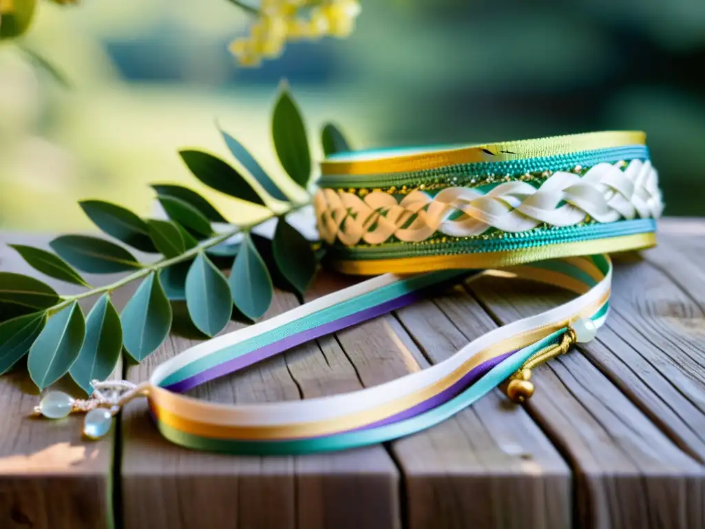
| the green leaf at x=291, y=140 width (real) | 0.01 metres. |
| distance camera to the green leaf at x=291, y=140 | 0.32 metres. |
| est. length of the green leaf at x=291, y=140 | 0.03 metres. |
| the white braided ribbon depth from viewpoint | 0.27 metres. |
